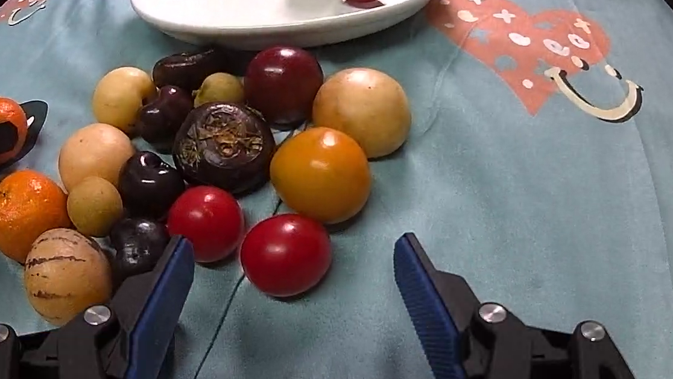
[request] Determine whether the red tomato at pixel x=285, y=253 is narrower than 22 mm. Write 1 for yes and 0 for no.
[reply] 0
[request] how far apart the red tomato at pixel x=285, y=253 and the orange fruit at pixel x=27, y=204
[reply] About 120 mm.
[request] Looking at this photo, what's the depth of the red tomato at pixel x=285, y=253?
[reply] About 122 mm.
